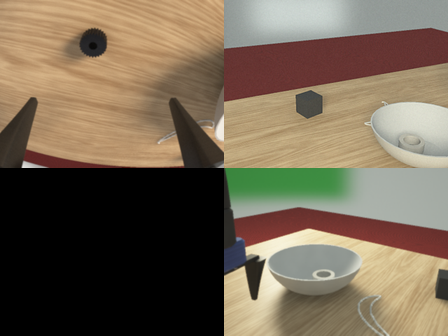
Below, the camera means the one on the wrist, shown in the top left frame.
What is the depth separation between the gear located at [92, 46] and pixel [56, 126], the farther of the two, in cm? 11.1
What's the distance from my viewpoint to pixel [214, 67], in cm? 16.4
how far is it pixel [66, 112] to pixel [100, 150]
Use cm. 15.2
